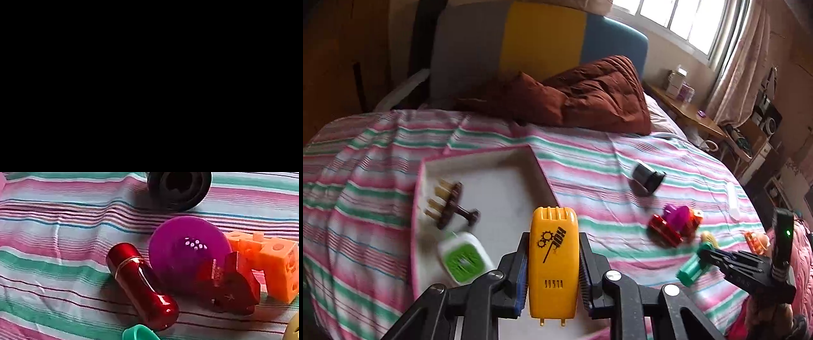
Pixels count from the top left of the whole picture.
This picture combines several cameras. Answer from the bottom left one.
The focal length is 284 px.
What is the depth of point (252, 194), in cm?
24.8
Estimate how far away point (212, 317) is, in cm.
18.5
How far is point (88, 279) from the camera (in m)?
0.22
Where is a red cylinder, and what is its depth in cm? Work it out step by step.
Position in the image: (142, 286)
Edges: (127, 297), (154, 277)
Size in the image = √((154 − 127)² + (297 − 277)²) = 34 px
True size ≈ 2.2 cm
Depth = focal length × true size ÷ size in the image = 284 × 2.2 ÷ 34 = 18.4 cm
